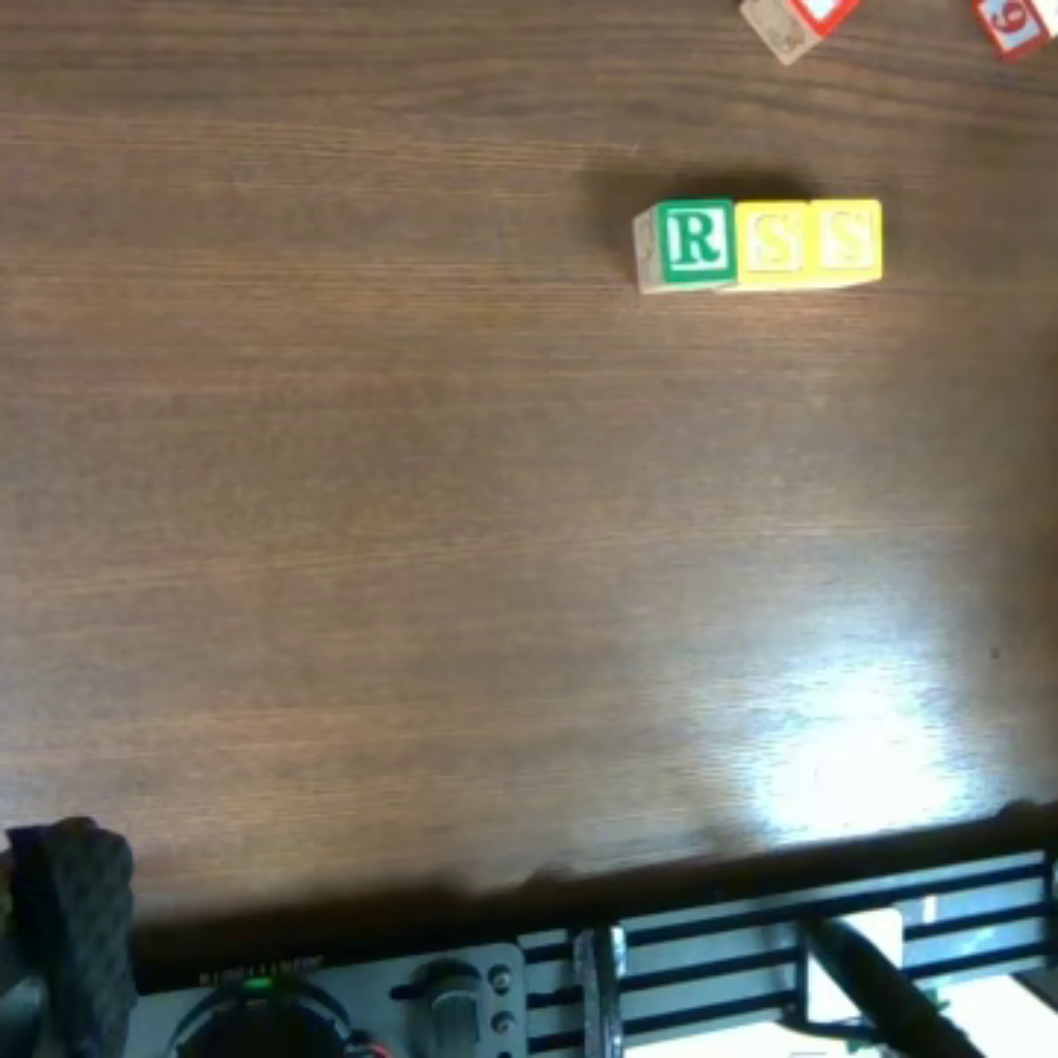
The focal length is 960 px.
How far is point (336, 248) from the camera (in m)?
0.352
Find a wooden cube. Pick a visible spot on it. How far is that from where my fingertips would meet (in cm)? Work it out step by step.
Where the fingertips would meet: at (587, 868), depth ≈ 9.5 cm
Wooden cube: at (686, 230), depth ≈ 35.1 cm
Forward = object depth - fingertip depth = 35.1 - 9.5 = 25.6 cm
Right of the fingertips ≈ 3.4 cm
Down from the fingertips ≈ -14.4 cm
Straight-line distance = sqrt(forward^2 + right^2 + down^2) = sqrt(25.6^2 + 3.4^2 + (-14.4)^2) = 29.6 cm
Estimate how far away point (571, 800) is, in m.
0.404
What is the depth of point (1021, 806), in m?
0.464
